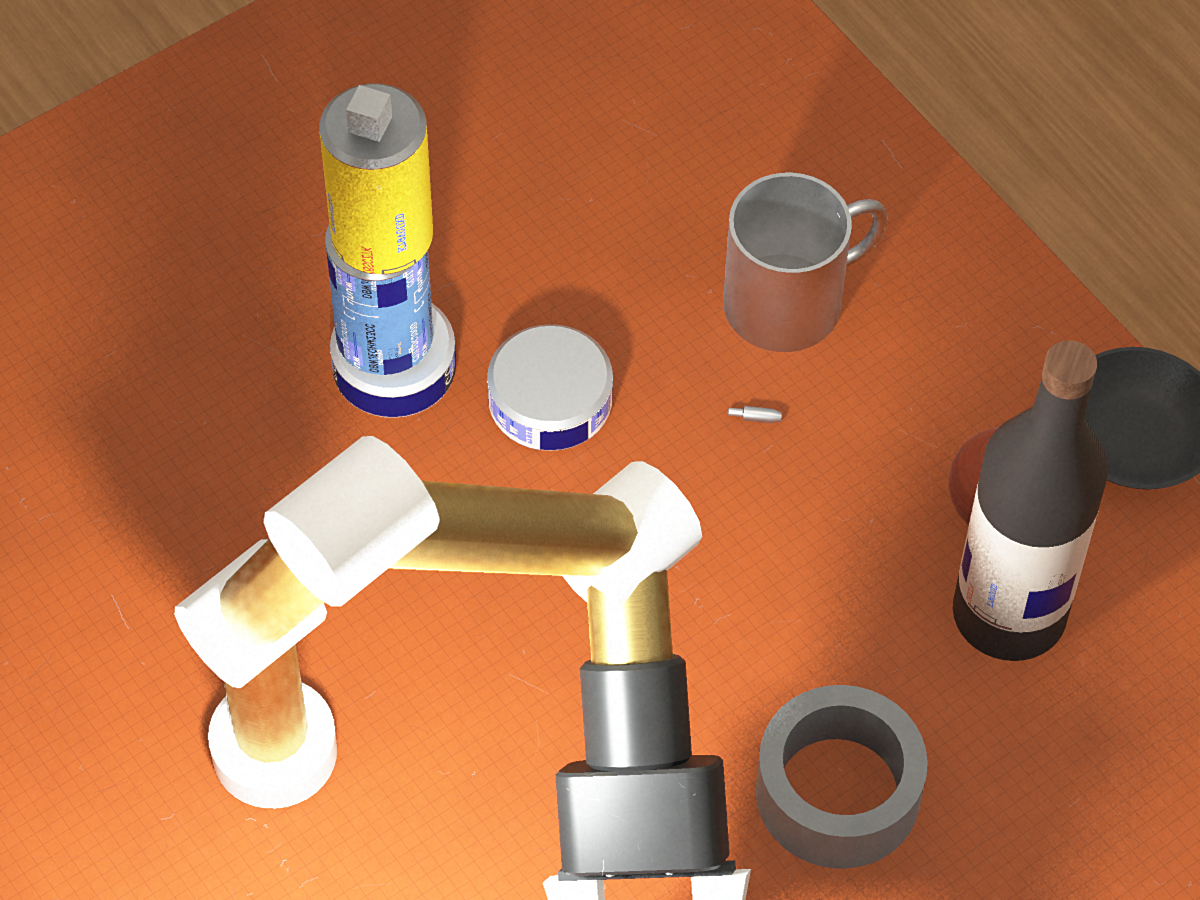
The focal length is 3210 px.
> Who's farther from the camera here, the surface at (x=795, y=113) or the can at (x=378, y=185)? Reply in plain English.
The surface at (x=795, y=113) is farther.
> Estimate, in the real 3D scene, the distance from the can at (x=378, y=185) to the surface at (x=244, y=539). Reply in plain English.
1.0 ft
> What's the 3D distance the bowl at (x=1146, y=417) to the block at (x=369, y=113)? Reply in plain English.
Just about 2.0 ft.
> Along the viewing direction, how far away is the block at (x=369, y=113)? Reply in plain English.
The depth is 6.4 ft.
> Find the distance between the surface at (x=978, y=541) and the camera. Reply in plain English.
Depth: 6.6 ft.
